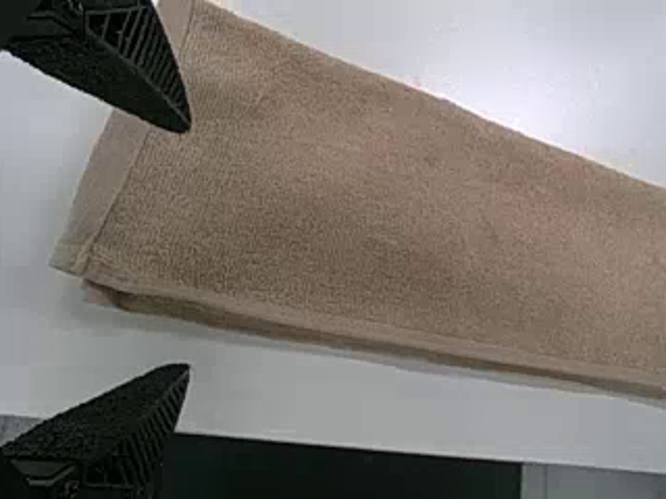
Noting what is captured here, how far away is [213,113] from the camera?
248 mm

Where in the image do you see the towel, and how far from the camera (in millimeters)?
(398, 219), 272 millimeters

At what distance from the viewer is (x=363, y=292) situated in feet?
0.831

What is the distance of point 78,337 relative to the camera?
204 mm

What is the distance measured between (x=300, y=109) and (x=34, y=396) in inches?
7.51

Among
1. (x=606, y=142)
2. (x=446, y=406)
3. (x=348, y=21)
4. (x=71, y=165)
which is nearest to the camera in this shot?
(x=71, y=165)

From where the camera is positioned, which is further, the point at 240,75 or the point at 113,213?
the point at 240,75

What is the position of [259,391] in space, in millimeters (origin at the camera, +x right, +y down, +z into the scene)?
(-35, 69, 223)

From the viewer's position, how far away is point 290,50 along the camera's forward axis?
0.268m

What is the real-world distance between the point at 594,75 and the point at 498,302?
23.9cm

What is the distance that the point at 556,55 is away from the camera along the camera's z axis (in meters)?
0.360

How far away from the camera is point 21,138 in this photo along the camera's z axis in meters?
0.215

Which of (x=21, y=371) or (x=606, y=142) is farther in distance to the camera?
(x=606, y=142)

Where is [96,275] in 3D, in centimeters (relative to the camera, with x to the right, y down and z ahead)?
(-10.3, 1.1, 20.7)

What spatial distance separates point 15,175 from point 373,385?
19.7 cm

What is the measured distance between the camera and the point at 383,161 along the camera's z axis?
27.8cm

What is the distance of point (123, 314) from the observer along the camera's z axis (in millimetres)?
212

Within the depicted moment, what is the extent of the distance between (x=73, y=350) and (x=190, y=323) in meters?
0.048
